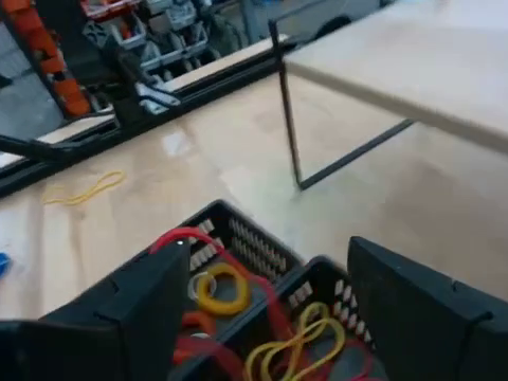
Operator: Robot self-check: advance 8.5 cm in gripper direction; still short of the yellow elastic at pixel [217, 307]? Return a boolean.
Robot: true
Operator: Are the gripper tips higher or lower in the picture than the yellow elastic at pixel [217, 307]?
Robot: higher
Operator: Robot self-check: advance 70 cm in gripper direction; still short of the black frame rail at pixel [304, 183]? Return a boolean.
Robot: false
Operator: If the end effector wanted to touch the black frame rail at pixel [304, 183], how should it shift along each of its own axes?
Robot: 6.7 cm right, then 7.1 cm down, then 27.0 cm forward
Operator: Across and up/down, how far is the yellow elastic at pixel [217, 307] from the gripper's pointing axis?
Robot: 2.5 cm left, then 13.4 cm down
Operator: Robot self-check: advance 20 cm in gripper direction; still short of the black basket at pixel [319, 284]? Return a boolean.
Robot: false
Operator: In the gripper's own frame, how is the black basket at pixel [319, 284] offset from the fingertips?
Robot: 5.0 cm right, then 9.3 cm down, then 11.2 cm forward
